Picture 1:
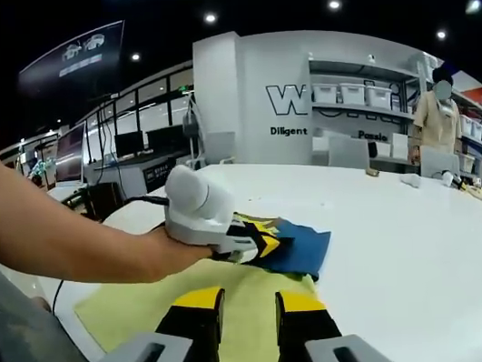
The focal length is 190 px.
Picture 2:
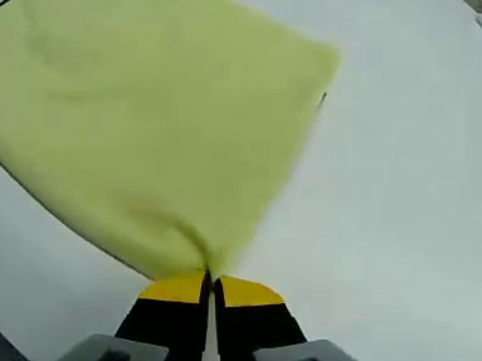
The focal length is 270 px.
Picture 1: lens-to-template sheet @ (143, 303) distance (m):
0.23
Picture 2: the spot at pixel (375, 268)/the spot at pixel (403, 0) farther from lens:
spot at pixel (403, 0)
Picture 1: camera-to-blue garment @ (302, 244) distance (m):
0.35
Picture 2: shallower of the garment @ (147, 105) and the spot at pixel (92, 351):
spot at pixel (92, 351)
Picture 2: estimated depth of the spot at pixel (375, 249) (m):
0.14
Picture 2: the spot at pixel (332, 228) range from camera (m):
0.15
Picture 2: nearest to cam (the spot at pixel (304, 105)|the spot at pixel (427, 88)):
spot at pixel (304, 105)
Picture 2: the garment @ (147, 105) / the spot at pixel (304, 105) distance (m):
0.10
